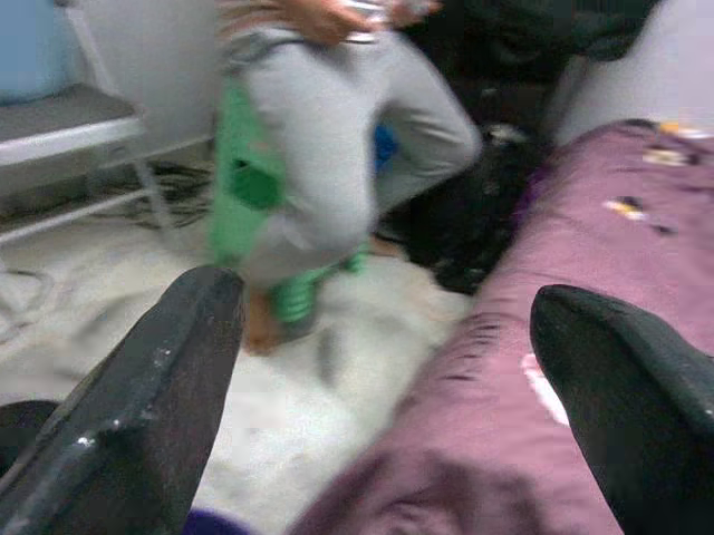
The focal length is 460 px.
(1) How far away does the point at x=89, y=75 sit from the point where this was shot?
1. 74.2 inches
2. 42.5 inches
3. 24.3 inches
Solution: 2. 42.5 inches
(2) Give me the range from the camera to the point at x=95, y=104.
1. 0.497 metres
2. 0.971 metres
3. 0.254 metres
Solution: 2. 0.971 metres
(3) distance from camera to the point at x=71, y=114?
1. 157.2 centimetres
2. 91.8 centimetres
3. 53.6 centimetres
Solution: 2. 91.8 centimetres
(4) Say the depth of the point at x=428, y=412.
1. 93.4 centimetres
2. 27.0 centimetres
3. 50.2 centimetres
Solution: 3. 50.2 centimetres
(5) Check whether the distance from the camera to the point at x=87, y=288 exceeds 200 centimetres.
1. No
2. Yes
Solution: 1. No
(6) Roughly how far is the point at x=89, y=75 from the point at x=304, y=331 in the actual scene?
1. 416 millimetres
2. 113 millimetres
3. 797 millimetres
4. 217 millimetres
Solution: 3. 797 millimetres
